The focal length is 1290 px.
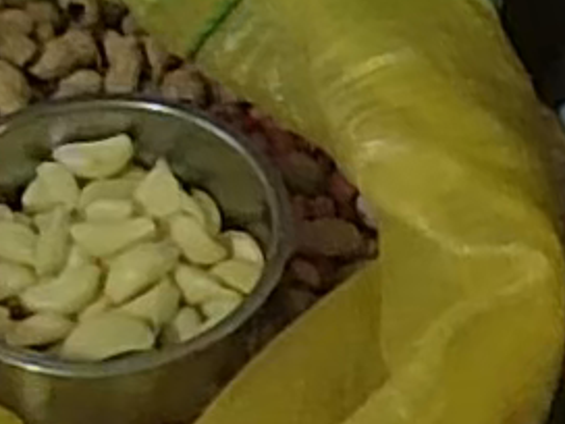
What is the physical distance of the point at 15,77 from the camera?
537mm

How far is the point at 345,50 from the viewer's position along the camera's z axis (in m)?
0.477

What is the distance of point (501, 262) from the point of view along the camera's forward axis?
40.8cm

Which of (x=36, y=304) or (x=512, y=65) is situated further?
(x=512, y=65)

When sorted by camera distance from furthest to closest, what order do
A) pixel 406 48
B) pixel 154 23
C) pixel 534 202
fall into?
pixel 154 23 > pixel 406 48 > pixel 534 202

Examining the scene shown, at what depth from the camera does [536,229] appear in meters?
0.413

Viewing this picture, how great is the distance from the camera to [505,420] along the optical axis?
0.398 m

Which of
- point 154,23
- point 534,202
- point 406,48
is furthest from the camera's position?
point 154,23

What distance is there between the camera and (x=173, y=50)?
21.61 inches

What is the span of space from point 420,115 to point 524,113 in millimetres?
55

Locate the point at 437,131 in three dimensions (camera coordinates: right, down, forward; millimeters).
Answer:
(52, -27, 443)

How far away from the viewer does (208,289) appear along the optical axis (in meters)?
0.454

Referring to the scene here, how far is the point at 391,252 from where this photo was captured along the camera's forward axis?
0.441m

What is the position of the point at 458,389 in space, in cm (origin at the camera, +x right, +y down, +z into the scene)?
(5.1, 5.2, 38.9)

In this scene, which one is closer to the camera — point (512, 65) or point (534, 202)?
point (534, 202)

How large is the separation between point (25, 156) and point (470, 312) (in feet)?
0.626

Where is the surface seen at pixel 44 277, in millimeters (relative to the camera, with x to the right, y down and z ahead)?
(-84, 23, 455)

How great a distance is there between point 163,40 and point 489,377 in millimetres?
229

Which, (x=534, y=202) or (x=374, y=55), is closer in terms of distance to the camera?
(x=534, y=202)

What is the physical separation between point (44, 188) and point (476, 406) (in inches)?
7.28

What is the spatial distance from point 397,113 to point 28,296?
0.142 metres

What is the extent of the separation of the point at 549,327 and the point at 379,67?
0.115 meters

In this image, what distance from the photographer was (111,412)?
43.7 centimetres
